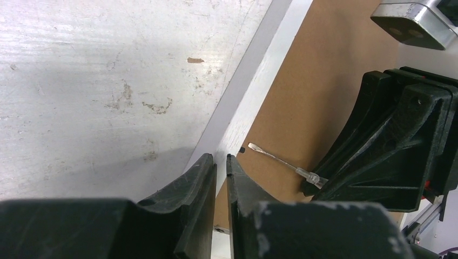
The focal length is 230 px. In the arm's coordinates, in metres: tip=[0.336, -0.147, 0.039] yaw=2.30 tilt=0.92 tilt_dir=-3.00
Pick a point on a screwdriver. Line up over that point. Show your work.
Screwdriver: pixel (312, 177)
Going straight down, the gripper lands at: (197, 149)
Error right in the picture ≈ 0.099 m
Error up in the picture ≈ -0.033 m
Picture right, in the arm's axes = (cos(yaw), sin(yaw)) = (cos(2.30), sin(2.30)) = (-0.666, 0.746)
Picture up, in the arm's axes = (-sin(yaw), cos(yaw)) = (-0.746, -0.666)
Move = error right × picture right + error up × picture up = 0.099 × (-0.666, 0.746) + (-0.033) × (-0.746, -0.666) = (-0.041, 0.096) m
Target = tip + move = (0.336, -0.147) + (-0.041, 0.096) = (0.295, -0.051) m
Length of the move = √((-0.041)² + 0.096²) = 0.104 m
Lined up to begin with (within 0.02 m)? 0.104 ≥ 0.02, so no
